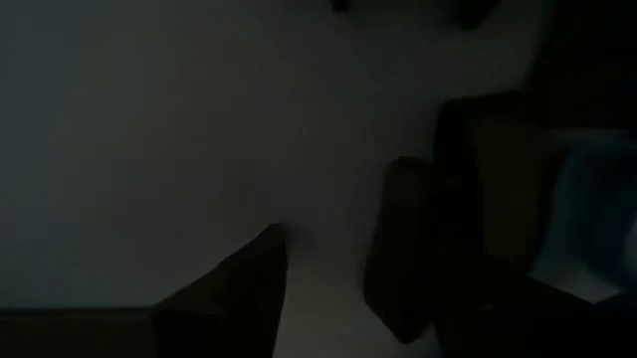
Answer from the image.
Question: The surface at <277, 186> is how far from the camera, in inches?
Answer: 4 in

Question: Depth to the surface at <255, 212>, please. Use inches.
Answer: 4 in

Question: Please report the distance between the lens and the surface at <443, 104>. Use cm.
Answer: 10 cm

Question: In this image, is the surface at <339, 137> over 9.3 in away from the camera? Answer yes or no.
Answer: no

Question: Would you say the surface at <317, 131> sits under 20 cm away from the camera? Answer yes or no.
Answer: yes

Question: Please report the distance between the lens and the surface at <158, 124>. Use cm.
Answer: 10 cm

